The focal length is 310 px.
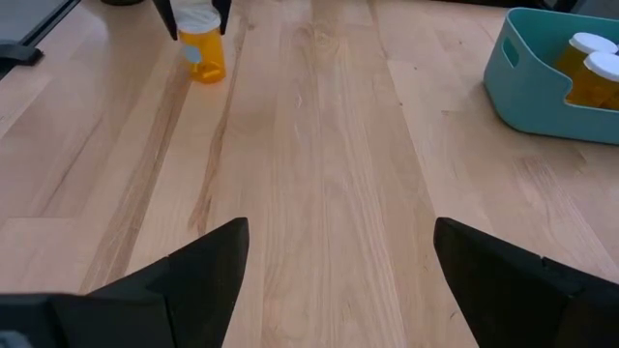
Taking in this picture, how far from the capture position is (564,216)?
0.912 ft

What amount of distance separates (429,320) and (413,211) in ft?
0.286

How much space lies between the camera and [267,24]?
439mm

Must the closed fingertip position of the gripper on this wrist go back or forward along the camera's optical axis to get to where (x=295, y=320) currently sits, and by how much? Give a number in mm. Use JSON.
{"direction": "forward", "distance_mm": 93}

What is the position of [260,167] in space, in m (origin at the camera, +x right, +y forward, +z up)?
(-0.045, 0.277, 0.007)

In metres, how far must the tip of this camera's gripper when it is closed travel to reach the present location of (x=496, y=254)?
0.048

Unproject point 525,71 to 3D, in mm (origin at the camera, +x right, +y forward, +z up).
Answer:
(209, 304, 102)

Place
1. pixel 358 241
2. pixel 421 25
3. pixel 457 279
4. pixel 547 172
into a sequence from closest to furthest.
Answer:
pixel 457 279 < pixel 358 241 < pixel 547 172 < pixel 421 25

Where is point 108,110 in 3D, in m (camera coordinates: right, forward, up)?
(-0.198, 0.303, 0.063)

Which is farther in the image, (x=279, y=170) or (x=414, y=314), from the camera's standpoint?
(x=279, y=170)

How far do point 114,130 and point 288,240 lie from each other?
195 millimetres

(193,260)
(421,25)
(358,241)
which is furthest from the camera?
(421,25)

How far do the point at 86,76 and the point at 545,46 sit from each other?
1.750 feet

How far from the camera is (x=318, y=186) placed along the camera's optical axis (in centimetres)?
27.1

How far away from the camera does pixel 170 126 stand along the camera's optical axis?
299 mm

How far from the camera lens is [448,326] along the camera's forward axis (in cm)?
20.9

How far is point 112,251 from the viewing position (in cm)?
21.7

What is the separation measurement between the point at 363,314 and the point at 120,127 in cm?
26.7

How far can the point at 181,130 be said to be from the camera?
0.296 meters

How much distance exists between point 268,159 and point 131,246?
0.415 ft

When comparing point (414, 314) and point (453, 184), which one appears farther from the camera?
point (453, 184)

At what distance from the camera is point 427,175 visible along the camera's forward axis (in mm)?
291

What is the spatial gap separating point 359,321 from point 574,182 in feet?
0.864

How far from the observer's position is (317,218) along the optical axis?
9.86 inches

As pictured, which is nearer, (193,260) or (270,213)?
(193,260)

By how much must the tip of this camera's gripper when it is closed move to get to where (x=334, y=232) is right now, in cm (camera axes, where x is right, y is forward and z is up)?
(0.7, 13.5, -2.6)

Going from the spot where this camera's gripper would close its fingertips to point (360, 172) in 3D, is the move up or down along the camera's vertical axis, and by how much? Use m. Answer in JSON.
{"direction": "up", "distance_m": 0.021}
